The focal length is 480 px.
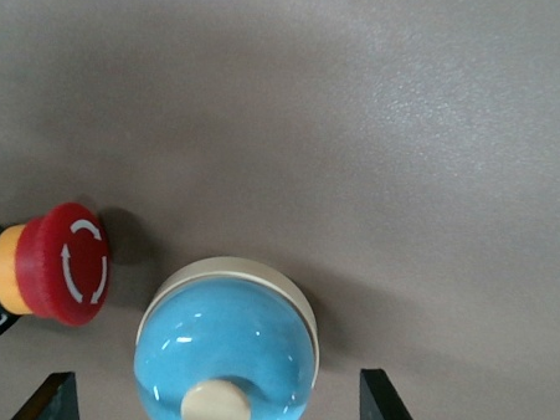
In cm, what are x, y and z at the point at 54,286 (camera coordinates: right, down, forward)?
(-6.6, 2.2, 13.6)

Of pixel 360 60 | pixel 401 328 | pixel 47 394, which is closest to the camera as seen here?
pixel 47 394

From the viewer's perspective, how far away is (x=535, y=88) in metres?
0.15

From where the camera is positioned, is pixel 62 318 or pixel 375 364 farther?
pixel 375 364

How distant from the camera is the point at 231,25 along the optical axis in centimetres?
15.0

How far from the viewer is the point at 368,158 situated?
16.1 centimetres

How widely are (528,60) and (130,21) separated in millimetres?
125

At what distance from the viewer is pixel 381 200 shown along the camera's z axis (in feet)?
0.54

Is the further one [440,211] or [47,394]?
[440,211]

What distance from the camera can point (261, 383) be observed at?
13.8 centimetres

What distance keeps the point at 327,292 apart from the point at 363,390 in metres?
0.04

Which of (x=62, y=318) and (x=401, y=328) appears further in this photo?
(x=401, y=328)

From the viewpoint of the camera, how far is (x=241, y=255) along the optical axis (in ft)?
0.56

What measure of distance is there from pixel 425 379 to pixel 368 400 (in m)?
0.05

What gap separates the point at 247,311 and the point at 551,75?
0.12 m

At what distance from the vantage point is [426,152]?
0.525 feet

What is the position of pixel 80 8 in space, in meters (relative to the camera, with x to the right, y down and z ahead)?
(-0.064, -0.064, 0.148)

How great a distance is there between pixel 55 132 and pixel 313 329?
0.11 metres

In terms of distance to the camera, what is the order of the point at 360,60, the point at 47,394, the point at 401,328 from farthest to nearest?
the point at 401,328 > the point at 360,60 > the point at 47,394

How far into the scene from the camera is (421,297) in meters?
0.17

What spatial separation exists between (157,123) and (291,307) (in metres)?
0.07

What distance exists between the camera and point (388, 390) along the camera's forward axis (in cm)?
13.8

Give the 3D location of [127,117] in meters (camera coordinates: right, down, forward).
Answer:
(-0.051, -0.031, 0.157)
